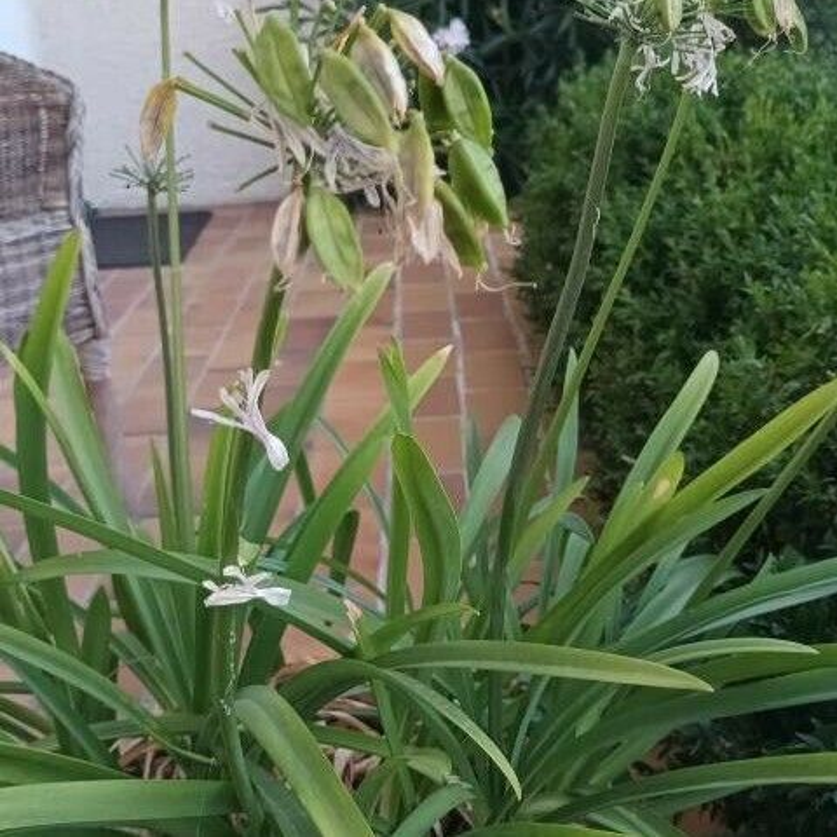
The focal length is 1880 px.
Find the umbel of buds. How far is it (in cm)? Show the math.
Pixel: (363, 138)
Edges: (238, 54), (504, 227)
Apparent size = √((504 - 238)² + (227 - 54)²) = 317 px
Physical size ≈ 13.4 cm
Depth = focal length × physical size / apparent size = 1880 × 13.4 / 317 = 79.5 cm
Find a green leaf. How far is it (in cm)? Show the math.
Pixel: (543, 661)
Edges: (375, 658), (710, 689)
Apparent size = √((710 - 375)² + (689 - 658)²) = 336 px
Physical size ≈ 17.2 cm
Depth = focal length × physical size / apparent size = 1880 × 17.2 / 336 = 96.2 cm
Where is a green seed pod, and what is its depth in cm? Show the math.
Pixel: (283, 70)
Edges: (267, 18), (302, 124)
Apparent size = √((302 - 267)² + (124 - 18)²) = 112 px
Physical size ≈ 4.6 cm
Depth = focal length × physical size / apparent size = 1880 × 4.6 / 112 = 77.2 cm
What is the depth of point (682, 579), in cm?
129.9
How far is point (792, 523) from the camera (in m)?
1.356
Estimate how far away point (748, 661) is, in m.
1.057
